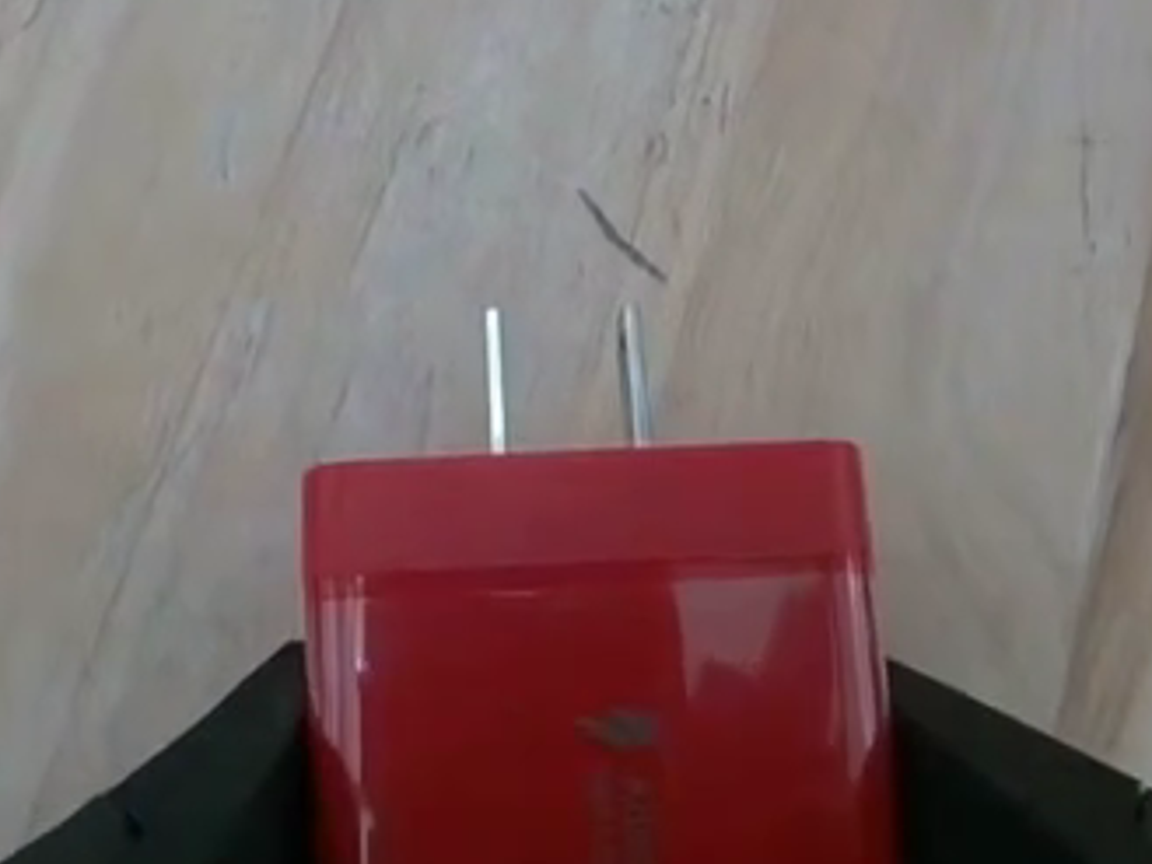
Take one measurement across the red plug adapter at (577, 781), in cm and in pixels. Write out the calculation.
Actual size ≈ 4.4 cm
Endpoints: (318, 788), (892, 774)
Apparent size = sqrt((892 - 318)^2 + (788 - 774)^2) = 574 px
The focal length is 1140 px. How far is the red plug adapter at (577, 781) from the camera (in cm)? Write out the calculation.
Distance = focal length * actual size / apparent size = 1140 * 4.4 / 574 = 8.7 cm
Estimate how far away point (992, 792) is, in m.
0.075
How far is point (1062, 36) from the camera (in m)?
0.109
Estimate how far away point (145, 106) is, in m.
0.110
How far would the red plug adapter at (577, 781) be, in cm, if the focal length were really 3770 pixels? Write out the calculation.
Distance = focal length * actual size / apparent size = 3770 * 4.4 / 574 = 28.9 cm
